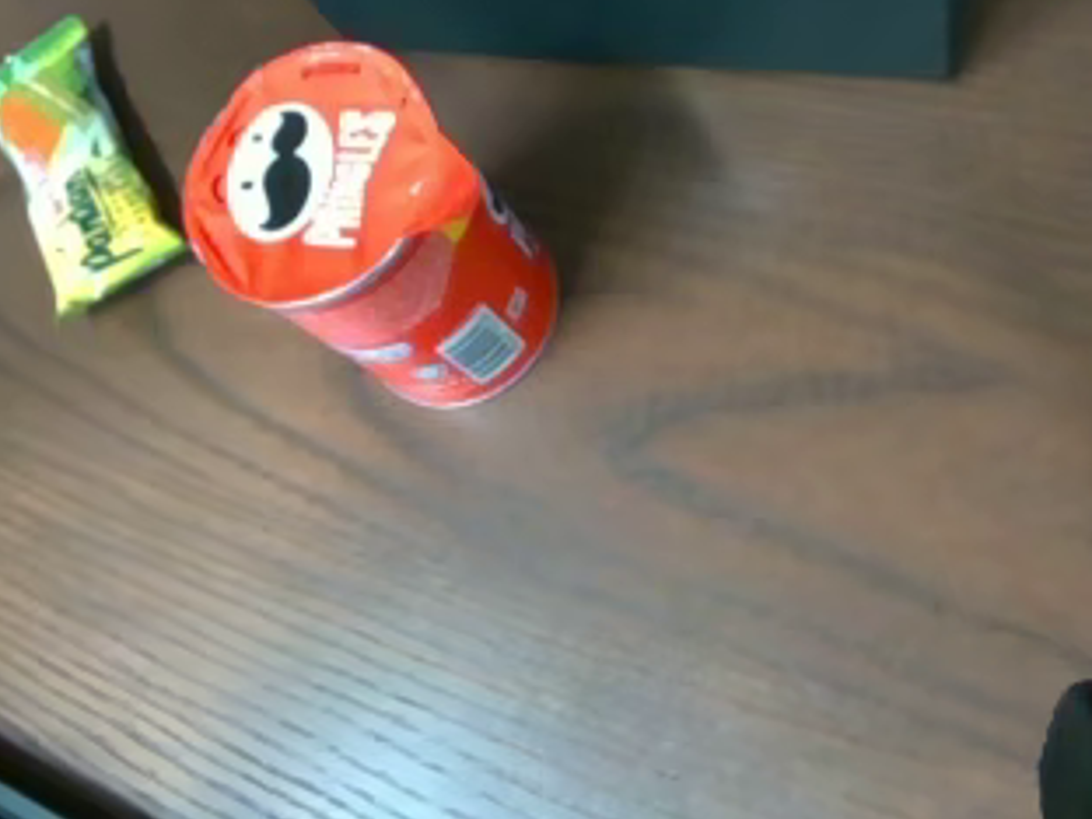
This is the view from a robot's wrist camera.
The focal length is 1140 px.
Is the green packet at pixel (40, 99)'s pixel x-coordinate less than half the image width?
yes

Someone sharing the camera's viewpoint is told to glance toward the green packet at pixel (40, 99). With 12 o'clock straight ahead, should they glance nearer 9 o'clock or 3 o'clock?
9 o'clock

